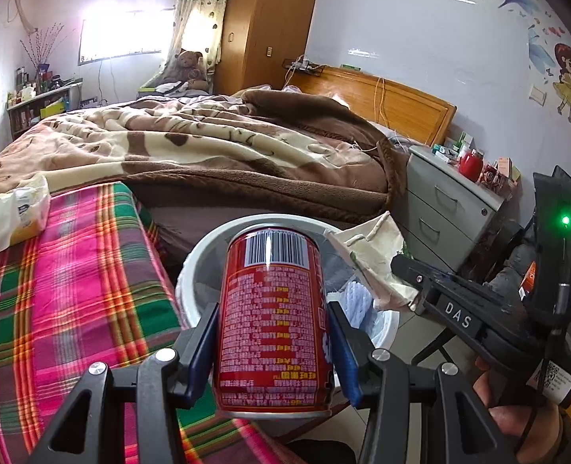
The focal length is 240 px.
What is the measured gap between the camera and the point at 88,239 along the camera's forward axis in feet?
0.77

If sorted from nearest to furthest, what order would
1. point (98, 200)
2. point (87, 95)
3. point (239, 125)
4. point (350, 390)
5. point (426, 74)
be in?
point (350, 390), point (98, 200), point (239, 125), point (426, 74), point (87, 95)

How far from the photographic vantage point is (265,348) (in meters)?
0.07

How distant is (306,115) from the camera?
1.04 m

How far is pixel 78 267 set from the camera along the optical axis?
0.20 m

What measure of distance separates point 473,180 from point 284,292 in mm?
893

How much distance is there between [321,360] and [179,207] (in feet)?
1.49

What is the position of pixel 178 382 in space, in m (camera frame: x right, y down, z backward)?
(-0.034, 0.048, -0.062)

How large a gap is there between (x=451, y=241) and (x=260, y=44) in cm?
192.6

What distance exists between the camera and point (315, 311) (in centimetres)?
9.1

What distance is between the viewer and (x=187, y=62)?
1.84m

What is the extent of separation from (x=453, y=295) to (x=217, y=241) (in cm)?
25.6

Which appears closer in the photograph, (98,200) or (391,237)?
(391,237)

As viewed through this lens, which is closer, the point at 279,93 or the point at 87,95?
the point at 279,93

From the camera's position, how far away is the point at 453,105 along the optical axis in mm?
866

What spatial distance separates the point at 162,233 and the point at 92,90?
2437 mm

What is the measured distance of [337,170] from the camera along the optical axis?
2.435 ft

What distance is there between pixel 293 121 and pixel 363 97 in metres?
0.61

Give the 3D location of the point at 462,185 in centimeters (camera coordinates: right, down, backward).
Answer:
(59.4, -16.4, -64.9)

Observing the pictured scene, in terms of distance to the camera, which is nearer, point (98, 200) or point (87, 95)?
point (98, 200)

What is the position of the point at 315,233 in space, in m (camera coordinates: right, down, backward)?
(0.043, 0.003, -0.354)

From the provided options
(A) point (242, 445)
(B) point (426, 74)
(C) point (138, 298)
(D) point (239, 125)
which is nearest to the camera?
(A) point (242, 445)

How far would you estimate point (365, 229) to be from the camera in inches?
8.36
